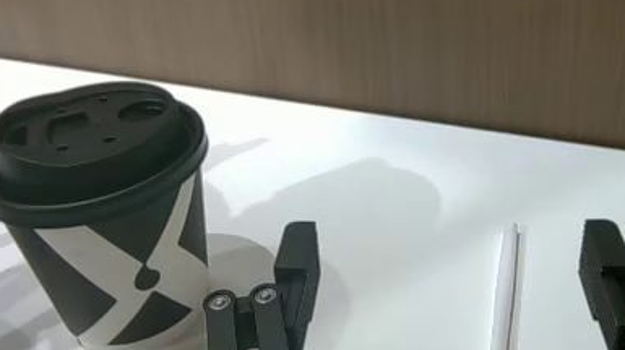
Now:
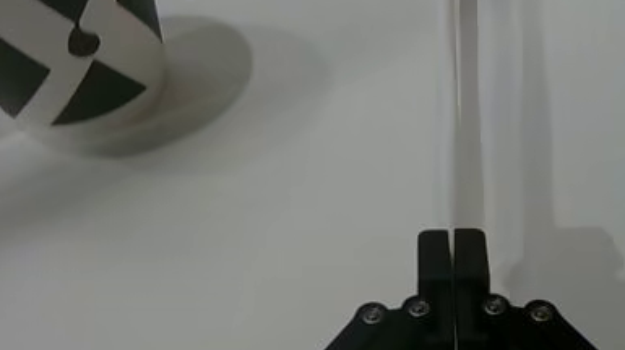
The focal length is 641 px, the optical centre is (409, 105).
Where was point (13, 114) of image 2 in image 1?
[77, 334]
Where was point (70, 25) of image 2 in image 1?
[139, 265]
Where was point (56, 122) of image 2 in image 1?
[112, 342]
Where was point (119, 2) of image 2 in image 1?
[179, 244]
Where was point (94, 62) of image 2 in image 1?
[153, 293]
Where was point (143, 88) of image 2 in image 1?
[189, 310]
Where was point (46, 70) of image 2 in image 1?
[113, 301]
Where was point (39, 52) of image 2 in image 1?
[111, 287]
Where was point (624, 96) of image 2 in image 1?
hidden
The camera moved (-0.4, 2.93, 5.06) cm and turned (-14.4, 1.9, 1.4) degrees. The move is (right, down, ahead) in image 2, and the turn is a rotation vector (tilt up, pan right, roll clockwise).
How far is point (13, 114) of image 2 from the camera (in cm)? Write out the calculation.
Match in image 1: (77, 334)
Lens distortion: small
Without the rotation = (77, 334) rotated by (14.4, -1.9, -1.4) degrees = (73, 174)
Disparity in x = 73 - 13 = 60 px
Pixels from centre = 73 - 409 = -336 px
Depth = (focal length · move right - pixels from centre · move ahead) / disparity = (641 · (-0.4) - (-336) · 5.06) / 60 = (-256.4 - (-1700.16)) / 60 = 1443.76 / 60 = 24.1 cm
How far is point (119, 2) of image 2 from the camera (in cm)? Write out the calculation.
Match in image 1: (179, 244)
Lens distortion: small
Without the rotation = (179, 244) rotated by (14.4, -1.9, -1.4) degrees = (162, 87)
Disparity in y = 87 - 2 = 85 px
Pixels from centre = 87 - 105 = -18 px
Depth = (focal length · move down - pixels from centre · move ahead) / disparity = (641 · 2.93 - (-18) · 5.06) / 85 = (1878.13 - (-91.08)) / 85 = 1969.21 / 85 = 23.2 cm
